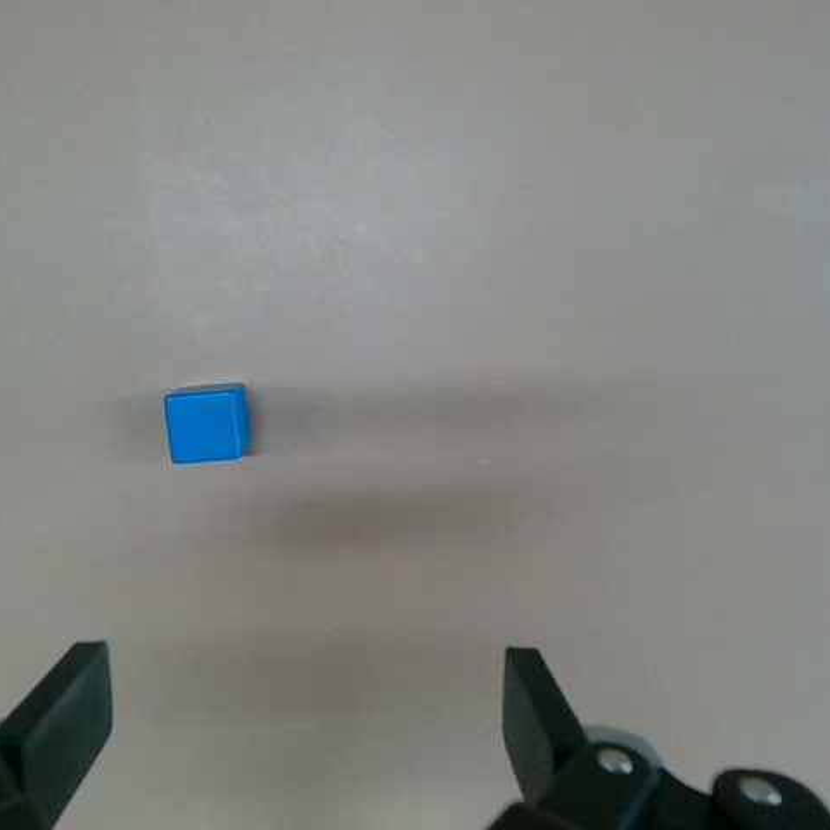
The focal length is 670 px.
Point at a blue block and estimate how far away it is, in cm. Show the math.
Pixel: (204, 415)
Endpoints: (204, 385), (211, 461)
Size in the image = √((211 − 204)² + (461 − 385)²) = 76 px
Real size ≈ 5.4 cm
Depth = focal length × real size ÷ size in the image = 670 × 5.4 ÷ 76 = 47.6 cm
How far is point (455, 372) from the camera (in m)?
0.514
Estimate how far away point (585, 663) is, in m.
0.558
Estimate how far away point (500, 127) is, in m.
0.483
